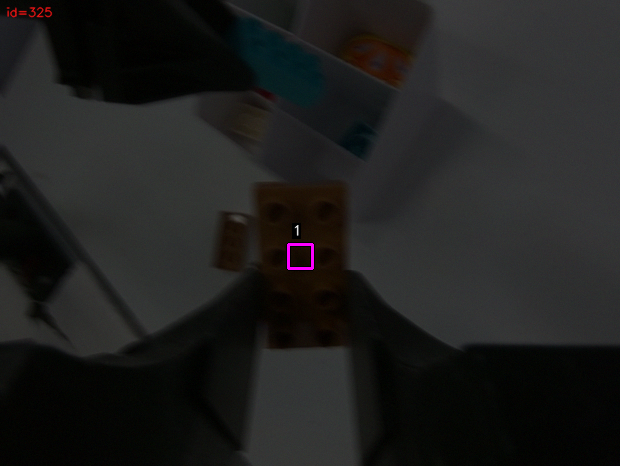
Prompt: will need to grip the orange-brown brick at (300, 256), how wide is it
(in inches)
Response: 1.2 in.

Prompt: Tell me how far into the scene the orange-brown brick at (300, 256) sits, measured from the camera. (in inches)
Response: 5.2 in.

